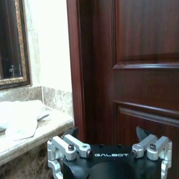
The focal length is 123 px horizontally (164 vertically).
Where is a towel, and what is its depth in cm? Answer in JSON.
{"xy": [11, 118], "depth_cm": 58.9}
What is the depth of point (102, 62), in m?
0.674
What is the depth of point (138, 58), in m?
0.546
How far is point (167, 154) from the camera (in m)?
0.150
